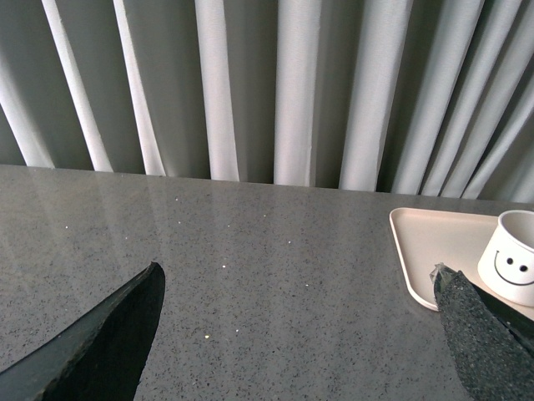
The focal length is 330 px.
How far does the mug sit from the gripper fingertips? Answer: Approx. 422 mm
